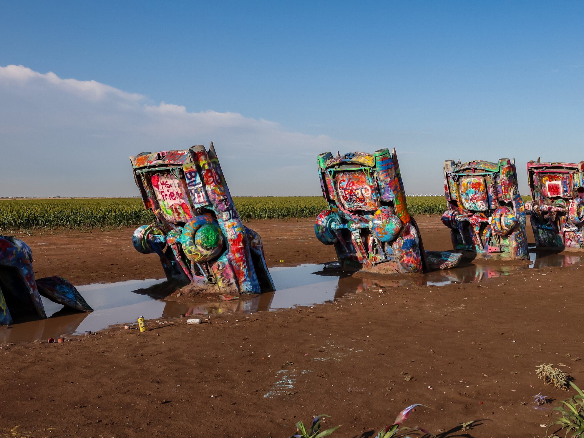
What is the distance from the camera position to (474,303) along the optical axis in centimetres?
860

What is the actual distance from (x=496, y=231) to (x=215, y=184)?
23.6 ft

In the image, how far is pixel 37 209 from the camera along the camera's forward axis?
110 feet

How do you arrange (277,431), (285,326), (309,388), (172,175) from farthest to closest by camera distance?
(172,175) > (285,326) > (309,388) > (277,431)

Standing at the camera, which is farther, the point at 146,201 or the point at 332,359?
the point at 146,201

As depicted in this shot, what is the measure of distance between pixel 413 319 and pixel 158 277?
6353mm

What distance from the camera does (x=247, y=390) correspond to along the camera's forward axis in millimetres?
5158

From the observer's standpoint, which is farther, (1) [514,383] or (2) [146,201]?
(2) [146,201]

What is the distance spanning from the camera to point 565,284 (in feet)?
32.8

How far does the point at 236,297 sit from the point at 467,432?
6.08 metres

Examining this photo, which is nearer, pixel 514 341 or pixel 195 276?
pixel 514 341

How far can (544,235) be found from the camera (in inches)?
642

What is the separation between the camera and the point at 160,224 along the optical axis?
34.8 ft

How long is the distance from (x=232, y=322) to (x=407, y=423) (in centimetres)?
393

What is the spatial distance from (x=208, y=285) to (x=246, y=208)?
2780cm

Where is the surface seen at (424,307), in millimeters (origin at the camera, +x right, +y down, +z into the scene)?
(1870, 1242, 8455)

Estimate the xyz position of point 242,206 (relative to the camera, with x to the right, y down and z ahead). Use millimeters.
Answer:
(-3069, -811, 40412)

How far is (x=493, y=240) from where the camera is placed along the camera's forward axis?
46.3ft

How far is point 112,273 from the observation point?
13.1 metres

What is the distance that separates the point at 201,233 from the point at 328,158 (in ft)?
11.9

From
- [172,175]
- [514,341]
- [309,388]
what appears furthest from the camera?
[172,175]

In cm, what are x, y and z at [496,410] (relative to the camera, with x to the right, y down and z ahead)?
(152, 143, 442)

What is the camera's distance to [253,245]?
10.3m
